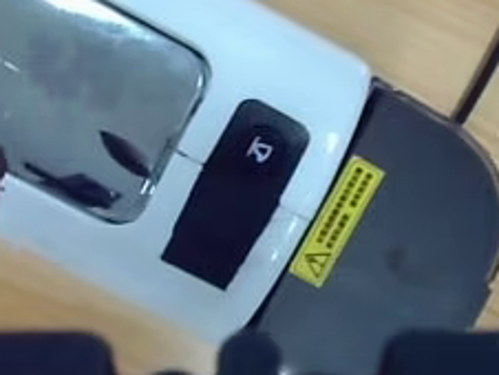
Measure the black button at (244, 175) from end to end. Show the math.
Real size ~ 4.6 cm
Opposite edges: (196, 273), (277, 111)
Size in the image = sqrt((277 - 196)**2 + (273 - 111)**2) = 181 px
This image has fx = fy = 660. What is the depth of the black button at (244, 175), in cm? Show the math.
Distance = focal length * real size / size in the image = 660 * 4.6 / 181 = 16.8 cm
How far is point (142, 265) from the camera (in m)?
0.172
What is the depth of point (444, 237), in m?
0.221
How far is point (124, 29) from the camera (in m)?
0.165
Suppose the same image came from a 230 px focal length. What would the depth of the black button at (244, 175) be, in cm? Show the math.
Distance = focal length * real size / size in the image = 230 * 4.6 / 181 = 5.8 cm
